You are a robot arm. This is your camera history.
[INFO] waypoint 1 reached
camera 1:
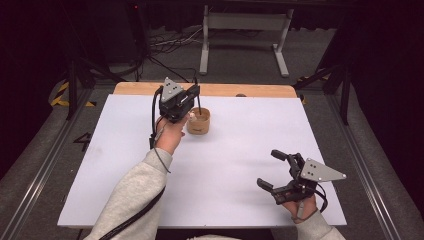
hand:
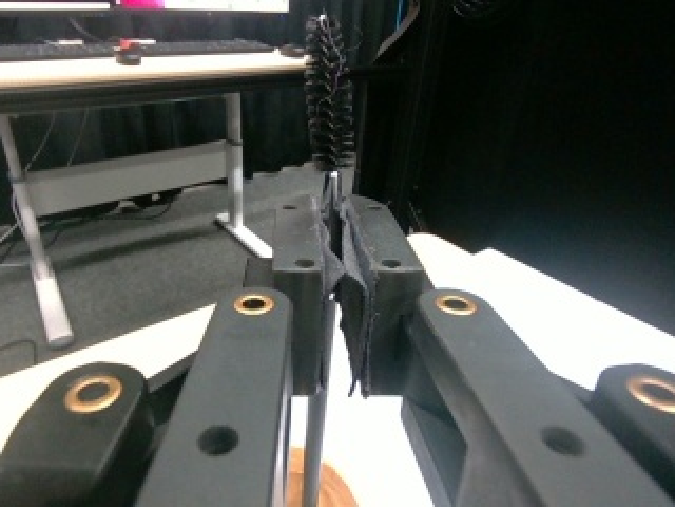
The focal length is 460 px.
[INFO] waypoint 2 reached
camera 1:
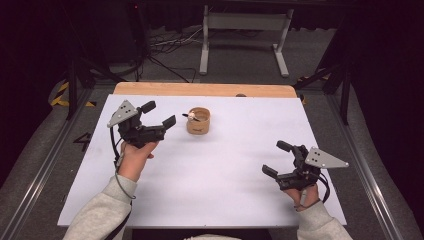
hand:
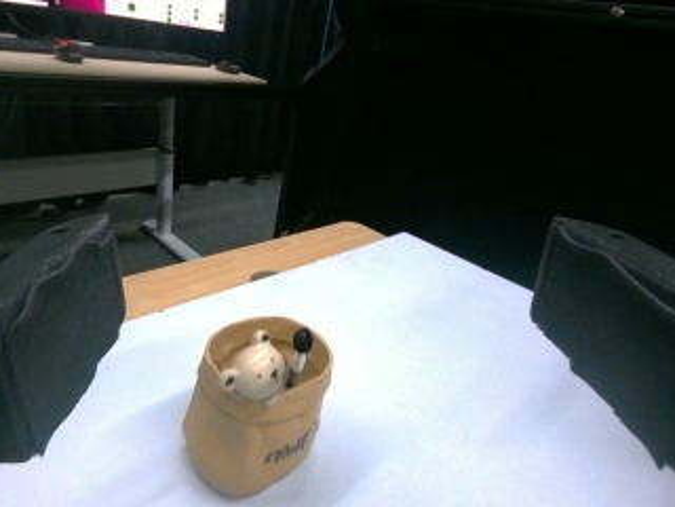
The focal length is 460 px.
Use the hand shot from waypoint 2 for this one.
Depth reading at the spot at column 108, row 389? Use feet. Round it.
1 foot

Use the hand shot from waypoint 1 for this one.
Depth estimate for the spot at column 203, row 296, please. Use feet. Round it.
5 feet

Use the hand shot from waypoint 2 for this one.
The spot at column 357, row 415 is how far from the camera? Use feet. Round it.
1 foot

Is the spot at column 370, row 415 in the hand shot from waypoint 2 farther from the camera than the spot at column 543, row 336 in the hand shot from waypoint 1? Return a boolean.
false

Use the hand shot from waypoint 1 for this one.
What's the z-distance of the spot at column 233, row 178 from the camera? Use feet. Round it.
6 feet

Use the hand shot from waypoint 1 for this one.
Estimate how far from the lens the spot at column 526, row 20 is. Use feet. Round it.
4 feet

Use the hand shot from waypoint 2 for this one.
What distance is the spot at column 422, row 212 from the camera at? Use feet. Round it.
5 feet

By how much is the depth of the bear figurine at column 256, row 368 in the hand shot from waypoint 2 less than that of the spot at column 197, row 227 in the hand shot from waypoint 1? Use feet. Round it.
6 feet

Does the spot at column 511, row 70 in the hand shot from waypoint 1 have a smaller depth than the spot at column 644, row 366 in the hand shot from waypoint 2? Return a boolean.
false

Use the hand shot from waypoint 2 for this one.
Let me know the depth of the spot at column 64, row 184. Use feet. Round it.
5 feet

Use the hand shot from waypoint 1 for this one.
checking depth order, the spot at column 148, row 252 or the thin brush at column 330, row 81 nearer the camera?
the thin brush at column 330, row 81

